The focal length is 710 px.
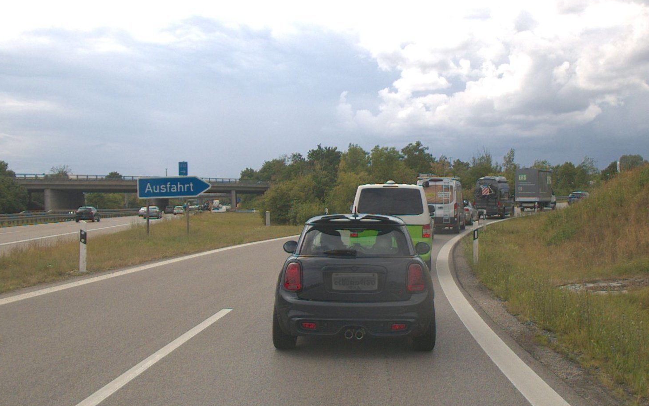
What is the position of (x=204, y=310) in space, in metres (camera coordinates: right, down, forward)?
(-1.75, 1.50, 10.49)

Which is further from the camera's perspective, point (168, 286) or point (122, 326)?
point (168, 286)

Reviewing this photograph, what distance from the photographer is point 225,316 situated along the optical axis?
994 cm

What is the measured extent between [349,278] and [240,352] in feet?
4.66

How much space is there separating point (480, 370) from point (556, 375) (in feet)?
2.37

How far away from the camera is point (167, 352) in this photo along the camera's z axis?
7.57 metres

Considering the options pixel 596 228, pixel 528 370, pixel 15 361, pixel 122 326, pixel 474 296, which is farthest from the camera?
pixel 596 228

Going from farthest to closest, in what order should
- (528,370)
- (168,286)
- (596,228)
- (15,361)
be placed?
(596,228) > (168,286) > (15,361) > (528,370)

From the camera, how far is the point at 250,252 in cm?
2210

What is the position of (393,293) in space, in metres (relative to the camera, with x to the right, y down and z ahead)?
(0.70, 0.87, 7.23)

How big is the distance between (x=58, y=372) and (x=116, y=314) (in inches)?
140

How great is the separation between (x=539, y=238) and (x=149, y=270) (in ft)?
60.8

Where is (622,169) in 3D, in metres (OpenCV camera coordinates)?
(13.06, -1.39, 30.82)

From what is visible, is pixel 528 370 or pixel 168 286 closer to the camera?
pixel 528 370

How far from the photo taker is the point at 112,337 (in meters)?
8.36

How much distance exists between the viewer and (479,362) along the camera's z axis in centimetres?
700

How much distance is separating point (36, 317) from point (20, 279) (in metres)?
4.66

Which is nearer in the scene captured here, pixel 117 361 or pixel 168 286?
pixel 117 361

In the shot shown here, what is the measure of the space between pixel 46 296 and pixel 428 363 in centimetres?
734

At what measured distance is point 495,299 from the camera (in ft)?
40.1

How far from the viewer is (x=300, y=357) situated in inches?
285

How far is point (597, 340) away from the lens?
7960mm

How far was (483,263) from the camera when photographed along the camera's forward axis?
16890 mm
